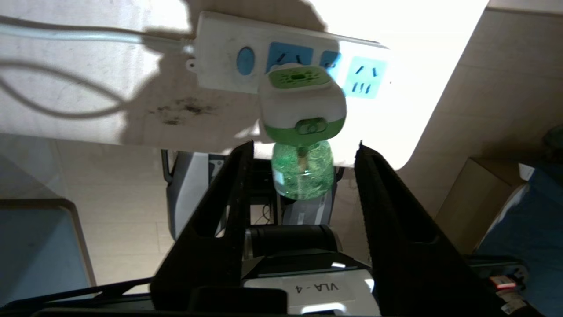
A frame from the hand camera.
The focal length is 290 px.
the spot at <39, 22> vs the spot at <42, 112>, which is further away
the spot at <42, 112>
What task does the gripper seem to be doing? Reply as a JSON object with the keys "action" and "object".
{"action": "picking up or holding", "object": "green and white bottle-like item"}
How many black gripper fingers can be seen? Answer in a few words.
Two black fingers
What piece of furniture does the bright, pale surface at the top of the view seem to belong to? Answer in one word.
Table
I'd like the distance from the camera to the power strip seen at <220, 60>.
~0.221 m
